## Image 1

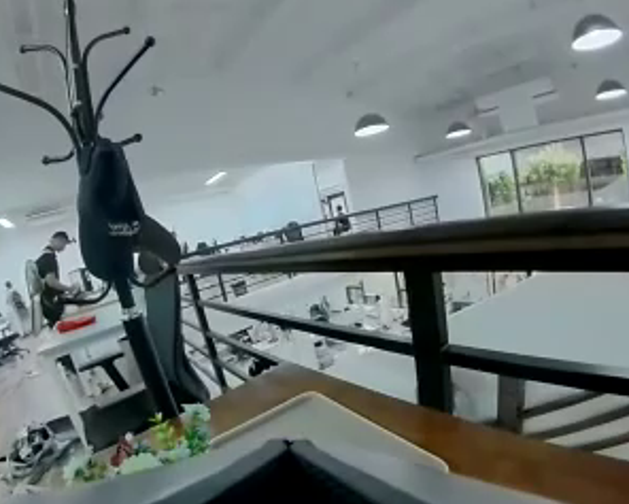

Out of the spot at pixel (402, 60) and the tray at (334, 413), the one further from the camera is the spot at pixel (402, 60).
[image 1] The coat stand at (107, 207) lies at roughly 53 cm from the camera.
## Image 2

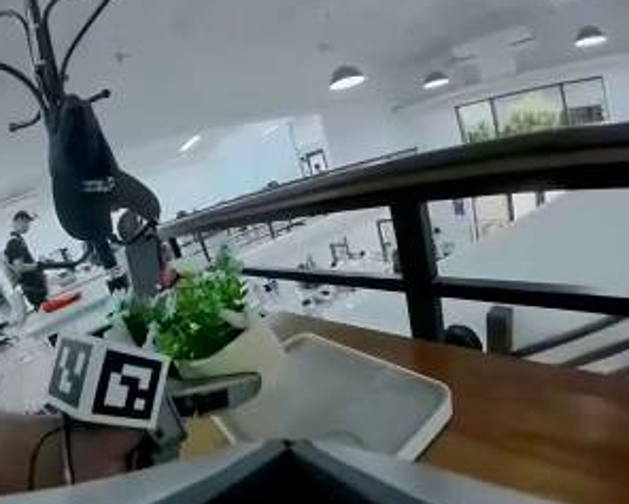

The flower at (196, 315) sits 33 cm from the camera.
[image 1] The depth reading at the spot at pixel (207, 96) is 395 cm.
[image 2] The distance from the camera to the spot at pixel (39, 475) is 17 cm.
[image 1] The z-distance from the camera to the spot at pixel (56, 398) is 233 cm.
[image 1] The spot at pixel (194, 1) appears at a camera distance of 273 cm.
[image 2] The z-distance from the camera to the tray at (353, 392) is 40 cm.
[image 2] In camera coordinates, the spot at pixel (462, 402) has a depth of 35 cm.
